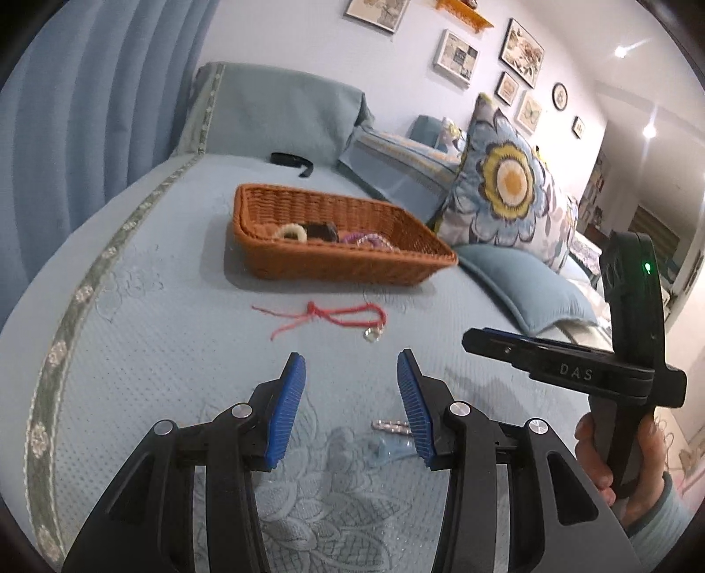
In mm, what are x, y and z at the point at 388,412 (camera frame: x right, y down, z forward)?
(29, 96, 199)

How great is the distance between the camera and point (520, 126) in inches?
59.85

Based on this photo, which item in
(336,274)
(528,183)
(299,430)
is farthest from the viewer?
(528,183)

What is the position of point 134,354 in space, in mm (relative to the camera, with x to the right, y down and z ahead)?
(-175, 50, 161)

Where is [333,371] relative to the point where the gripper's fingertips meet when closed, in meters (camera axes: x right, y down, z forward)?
(-0.015, 0.031, 0.088)

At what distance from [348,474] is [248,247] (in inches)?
8.24

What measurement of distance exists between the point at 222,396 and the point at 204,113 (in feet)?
3.89

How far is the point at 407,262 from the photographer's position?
1.007ft

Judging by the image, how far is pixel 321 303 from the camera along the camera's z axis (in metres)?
0.29

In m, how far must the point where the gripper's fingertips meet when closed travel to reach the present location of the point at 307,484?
0.09

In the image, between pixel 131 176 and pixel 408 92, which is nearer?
pixel 131 176

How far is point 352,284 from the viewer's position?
33.5cm

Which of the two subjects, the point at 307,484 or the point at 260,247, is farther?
the point at 260,247

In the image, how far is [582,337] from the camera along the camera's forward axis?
0.60 meters

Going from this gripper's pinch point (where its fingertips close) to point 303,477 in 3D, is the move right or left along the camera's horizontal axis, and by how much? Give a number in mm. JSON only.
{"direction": "left", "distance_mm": 30}

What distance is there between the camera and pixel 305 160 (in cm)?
104.5

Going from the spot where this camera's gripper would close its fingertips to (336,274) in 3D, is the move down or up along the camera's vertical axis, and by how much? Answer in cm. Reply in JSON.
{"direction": "up", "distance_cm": 5.4}

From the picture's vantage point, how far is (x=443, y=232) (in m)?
0.57

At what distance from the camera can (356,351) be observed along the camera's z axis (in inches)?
9.62

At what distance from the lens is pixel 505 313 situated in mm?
453

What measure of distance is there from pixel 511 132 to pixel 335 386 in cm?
63.1

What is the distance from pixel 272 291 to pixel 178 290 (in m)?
0.10

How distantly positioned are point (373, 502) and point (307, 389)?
0.10 metres

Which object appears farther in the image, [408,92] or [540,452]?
[408,92]

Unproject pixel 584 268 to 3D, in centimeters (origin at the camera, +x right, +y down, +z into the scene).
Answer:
(190.9, -19.3, 160.4)

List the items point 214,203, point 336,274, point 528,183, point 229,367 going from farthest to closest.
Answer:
point 528,183
point 214,203
point 336,274
point 229,367

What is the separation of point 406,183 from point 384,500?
2.519 feet
